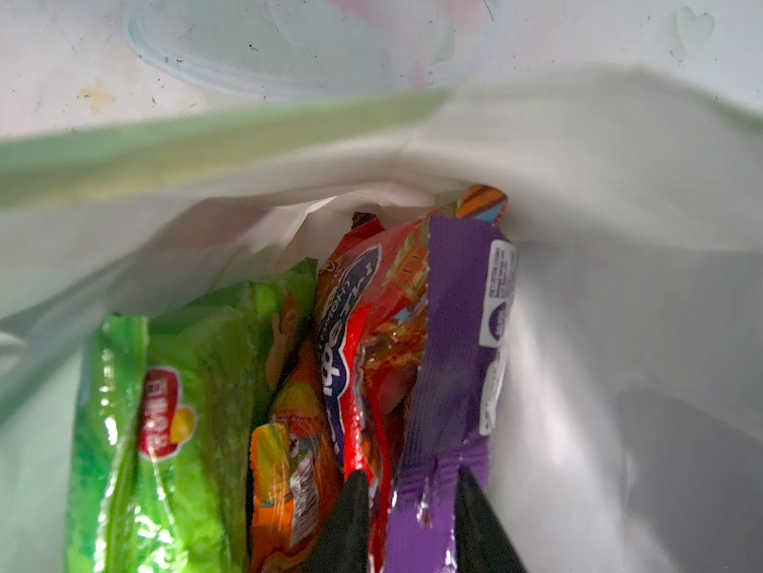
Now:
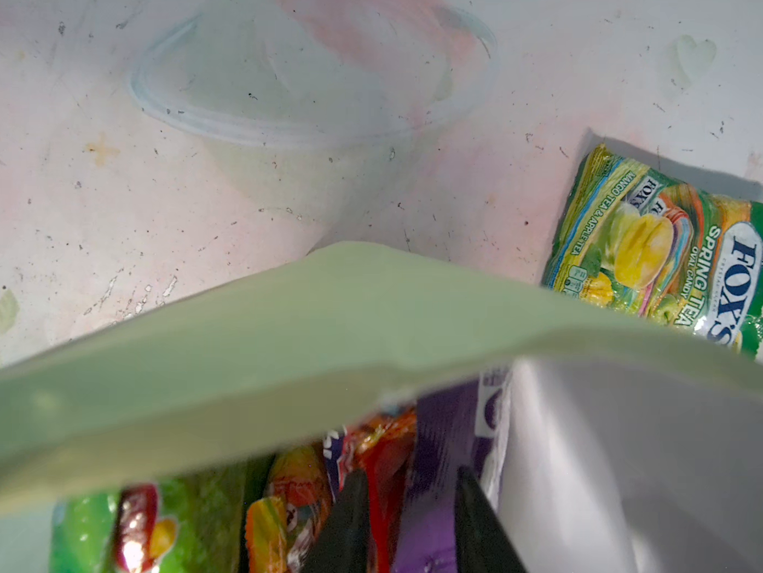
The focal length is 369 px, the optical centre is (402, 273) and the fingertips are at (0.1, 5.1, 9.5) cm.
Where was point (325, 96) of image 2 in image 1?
[327, 51]
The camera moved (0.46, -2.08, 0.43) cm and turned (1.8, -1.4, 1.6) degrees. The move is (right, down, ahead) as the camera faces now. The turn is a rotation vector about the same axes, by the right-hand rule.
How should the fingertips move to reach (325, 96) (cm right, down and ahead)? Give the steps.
In image 1: (327, 51)
Lens distortion: small, but non-square pixels can throw off triangulation
Depth ≈ 28.7 cm
Right of the camera ≈ -5.9 cm
Down from the camera ≈ -12.9 cm
From the fingertips = (right, down, depth) − fingertips = (-5.9, -12.9, 28.7) − (0.1, 5.1, 9.5) = (-6.0, -18.0, 19.2) cm
Would closing now pinch that exact spot? no
